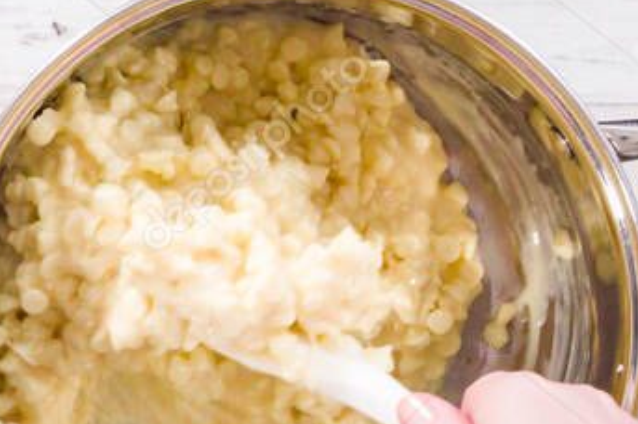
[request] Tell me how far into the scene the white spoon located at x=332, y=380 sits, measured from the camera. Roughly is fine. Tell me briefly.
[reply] Approximately 25 inches.
